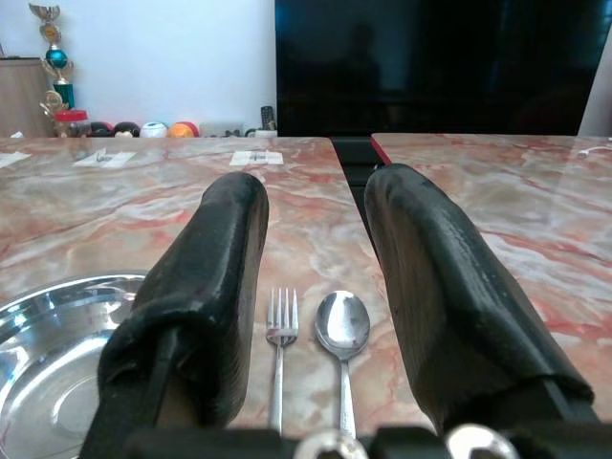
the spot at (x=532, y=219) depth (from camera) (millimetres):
475
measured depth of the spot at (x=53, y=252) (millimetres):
408
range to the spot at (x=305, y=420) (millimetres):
227
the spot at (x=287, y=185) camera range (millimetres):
614
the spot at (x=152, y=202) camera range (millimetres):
542
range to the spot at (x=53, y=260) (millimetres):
394
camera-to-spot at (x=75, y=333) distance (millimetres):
262
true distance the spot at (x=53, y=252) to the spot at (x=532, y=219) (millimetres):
554
